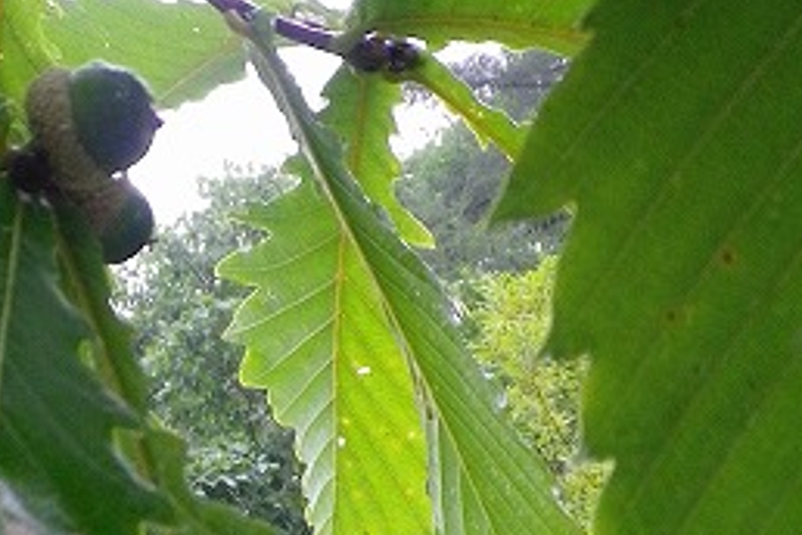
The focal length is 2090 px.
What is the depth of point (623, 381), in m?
0.290
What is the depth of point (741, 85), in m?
0.264
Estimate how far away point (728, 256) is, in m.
0.277
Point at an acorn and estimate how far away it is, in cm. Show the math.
Location: (91, 119)
Edge pixels: (26, 116), (156, 125)
Span in the image = sqrt((156 - 26)**2 + (125 - 116)**2) = 130 px
True span ~ 2.0 cm
Distance = focal length * true span / span in the image = 2090 * 2.0 / 130 = 32.2 cm
